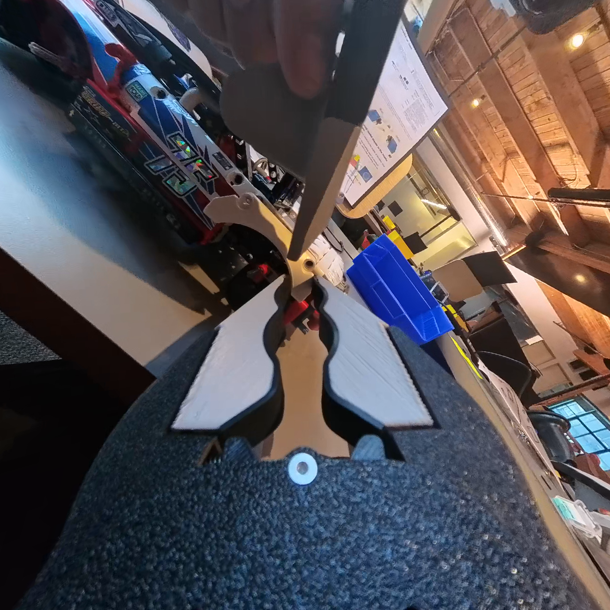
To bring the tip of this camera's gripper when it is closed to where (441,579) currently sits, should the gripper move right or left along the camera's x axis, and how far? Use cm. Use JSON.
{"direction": "right", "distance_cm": 2.1}

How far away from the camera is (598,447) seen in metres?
4.778

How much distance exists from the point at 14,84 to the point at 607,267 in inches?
256.46

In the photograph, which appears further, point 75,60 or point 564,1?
point 75,60

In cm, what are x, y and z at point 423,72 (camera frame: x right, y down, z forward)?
(30.4, -59.9, 65.9)

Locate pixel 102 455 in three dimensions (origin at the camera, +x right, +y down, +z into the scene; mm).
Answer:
(-45, 34, 57)

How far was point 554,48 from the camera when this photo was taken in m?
3.070

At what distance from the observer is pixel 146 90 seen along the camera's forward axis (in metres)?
0.143

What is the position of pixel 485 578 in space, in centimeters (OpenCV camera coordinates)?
(2.7, 4.2, 3.9)

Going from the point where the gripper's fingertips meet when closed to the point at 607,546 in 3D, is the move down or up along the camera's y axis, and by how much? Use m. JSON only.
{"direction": "down", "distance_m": 0.354}

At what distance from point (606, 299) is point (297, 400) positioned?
234.58 inches

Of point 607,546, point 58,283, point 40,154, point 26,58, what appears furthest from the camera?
point 607,546

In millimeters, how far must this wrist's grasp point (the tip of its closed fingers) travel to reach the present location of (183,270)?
78

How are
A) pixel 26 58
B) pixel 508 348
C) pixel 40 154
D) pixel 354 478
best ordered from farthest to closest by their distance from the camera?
1. pixel 508 348
2. pixel 26 58
3. pixel 40 154
4. pixel 354 478

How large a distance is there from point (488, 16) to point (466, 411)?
239.75 inches

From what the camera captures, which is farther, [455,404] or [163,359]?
[163,359]

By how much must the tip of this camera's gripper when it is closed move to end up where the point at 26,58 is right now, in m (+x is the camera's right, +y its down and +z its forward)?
(-0.176, -0.142, 0.010)

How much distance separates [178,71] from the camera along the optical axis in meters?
0.154

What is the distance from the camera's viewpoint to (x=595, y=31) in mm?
2664

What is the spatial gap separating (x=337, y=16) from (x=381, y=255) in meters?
0.626

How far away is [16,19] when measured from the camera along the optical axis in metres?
0.138

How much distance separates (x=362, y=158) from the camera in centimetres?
59.9

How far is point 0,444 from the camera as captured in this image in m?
0.124

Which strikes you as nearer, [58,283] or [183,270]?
[58,283]

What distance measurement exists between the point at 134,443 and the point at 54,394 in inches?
5.68

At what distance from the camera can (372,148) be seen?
601 mm

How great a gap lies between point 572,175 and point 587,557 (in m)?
6.229
